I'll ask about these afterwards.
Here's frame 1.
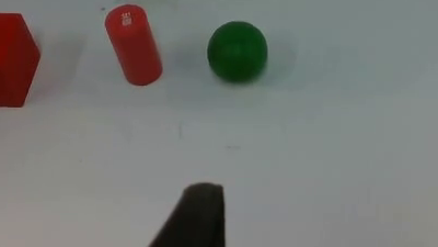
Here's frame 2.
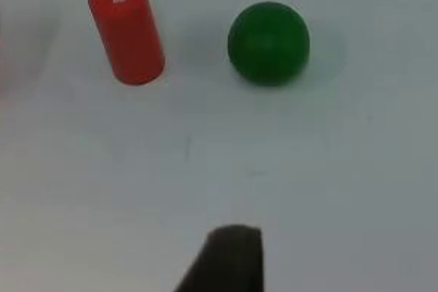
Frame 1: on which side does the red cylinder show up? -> Left
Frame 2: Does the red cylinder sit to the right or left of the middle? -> Left
